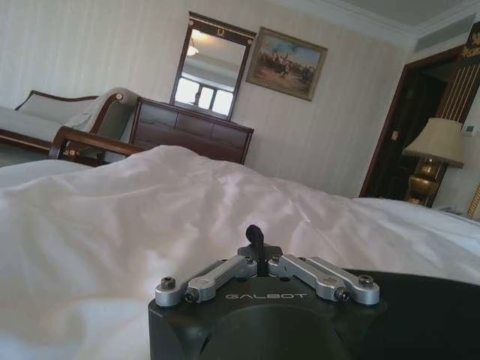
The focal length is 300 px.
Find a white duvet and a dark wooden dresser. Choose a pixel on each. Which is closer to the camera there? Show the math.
White duvet: at (91, 239), depth ≈ 28.2 cm
Dark wooden dresser: at (160, 123), depth ≈ 288.0 cm
Compare the depths: 28.2 < 288.0
Closer to the camera: white duvet
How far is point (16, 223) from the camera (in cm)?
23.8
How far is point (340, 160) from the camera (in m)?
3.63
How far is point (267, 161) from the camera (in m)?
3.55
